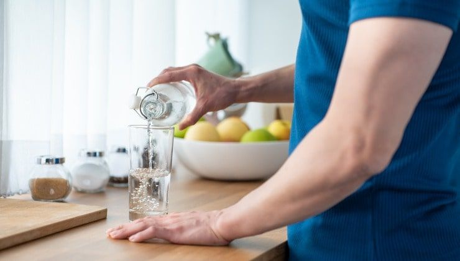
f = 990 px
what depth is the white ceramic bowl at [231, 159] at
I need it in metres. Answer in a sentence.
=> The range from the camera to the white ceramic bowl at [231, 159] is 2.22 m.
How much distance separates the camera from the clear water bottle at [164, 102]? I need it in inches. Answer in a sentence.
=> Seen from the camera, the clear water bottle at [164, 102] lies at a depth of 69 in.
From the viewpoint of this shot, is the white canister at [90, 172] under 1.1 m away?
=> no
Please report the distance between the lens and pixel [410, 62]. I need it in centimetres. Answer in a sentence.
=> Measured from the camera, pixel [410, 62] is 129 cm away.
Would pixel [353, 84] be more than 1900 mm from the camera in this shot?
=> no
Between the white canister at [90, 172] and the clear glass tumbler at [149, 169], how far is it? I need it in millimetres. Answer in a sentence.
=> The real-world distance between the clear glass tumbler at [149, 169] and the white canister at [90, 172] is approximately 366 mm.
